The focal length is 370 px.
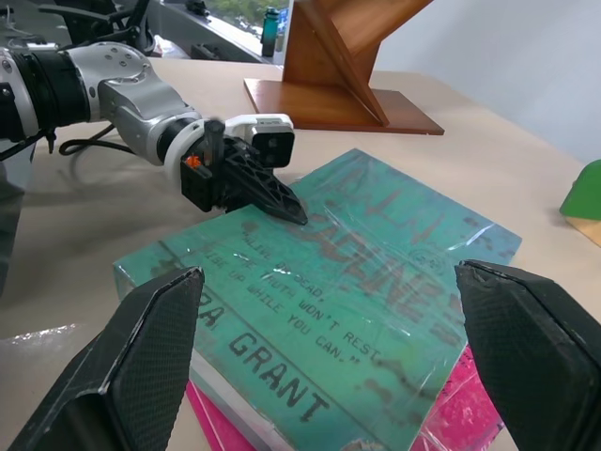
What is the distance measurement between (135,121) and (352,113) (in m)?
0.336

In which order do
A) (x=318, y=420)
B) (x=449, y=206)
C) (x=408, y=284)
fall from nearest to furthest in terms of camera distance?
(x=318, y=420) < (x=408, y=284) < (x=449, y=206)

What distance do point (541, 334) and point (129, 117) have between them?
0.296 m

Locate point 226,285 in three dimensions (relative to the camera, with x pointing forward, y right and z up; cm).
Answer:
(19.9, -3.7, -3.2)

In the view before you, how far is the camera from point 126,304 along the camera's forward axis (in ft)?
0.243

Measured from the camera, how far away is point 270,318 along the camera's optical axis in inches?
7.36

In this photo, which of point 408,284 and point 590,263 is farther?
point 590,263

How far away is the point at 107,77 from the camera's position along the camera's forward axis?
28.7cm

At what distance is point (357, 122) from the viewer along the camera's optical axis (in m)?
0.515

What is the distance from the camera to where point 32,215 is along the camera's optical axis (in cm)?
26.7

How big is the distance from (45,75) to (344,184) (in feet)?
0.780

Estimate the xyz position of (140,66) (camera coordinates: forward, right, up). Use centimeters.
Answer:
(30.0, -12.7, 13.1)

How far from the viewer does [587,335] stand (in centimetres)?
6.1

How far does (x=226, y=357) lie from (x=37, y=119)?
0.780 feet

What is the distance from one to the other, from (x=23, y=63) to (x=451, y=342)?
1.089ft

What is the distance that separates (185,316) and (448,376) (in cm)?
14.5

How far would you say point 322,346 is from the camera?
0.179 m

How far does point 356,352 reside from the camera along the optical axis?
7.04 inches

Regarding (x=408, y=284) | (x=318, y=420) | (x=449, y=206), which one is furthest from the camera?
(x=449, y=206)

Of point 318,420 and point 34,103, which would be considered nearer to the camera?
point 318,420

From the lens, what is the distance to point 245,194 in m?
0.258

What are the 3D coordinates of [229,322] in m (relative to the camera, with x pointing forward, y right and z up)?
(0.181, -0.032, -0.048)

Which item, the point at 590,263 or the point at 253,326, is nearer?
the point at 253,326
